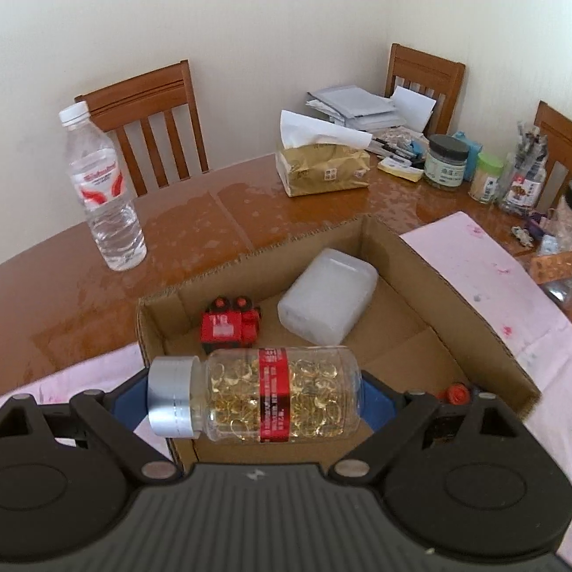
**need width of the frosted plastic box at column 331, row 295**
6.4 cm.

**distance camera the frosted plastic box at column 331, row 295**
27.6 cm.

